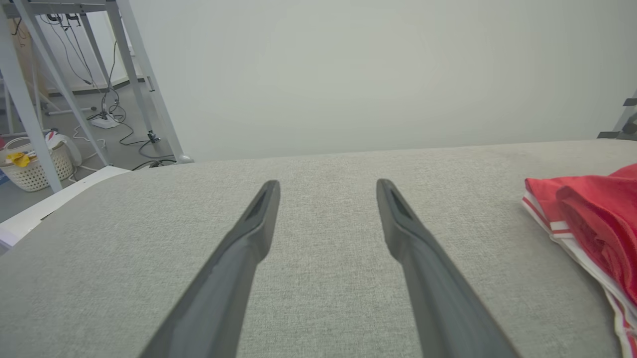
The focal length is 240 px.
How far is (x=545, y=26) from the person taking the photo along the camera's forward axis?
0.473 m

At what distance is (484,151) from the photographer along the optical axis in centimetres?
36.8

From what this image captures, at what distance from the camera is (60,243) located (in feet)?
0.830

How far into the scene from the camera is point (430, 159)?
1.159 feet

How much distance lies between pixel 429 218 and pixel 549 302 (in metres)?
0.108

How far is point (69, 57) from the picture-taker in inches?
76.58

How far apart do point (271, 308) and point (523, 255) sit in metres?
0.217

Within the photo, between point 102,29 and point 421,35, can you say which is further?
point 102,29

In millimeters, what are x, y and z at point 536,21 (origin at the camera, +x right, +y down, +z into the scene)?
(442, -304, 467)

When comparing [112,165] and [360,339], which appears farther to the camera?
[112,165]

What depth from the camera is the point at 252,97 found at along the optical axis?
52.0 centimetres

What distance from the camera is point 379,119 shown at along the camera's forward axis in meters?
0.552

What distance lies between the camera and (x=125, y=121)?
160.8 centimetres

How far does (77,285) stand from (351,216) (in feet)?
0.852

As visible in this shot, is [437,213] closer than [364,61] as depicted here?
Yes

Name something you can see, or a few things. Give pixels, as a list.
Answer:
- floor (75, 125)

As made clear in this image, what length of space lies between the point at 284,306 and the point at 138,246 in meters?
0.166

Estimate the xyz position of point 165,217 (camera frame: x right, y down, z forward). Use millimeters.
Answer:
(-171, 52, 273)
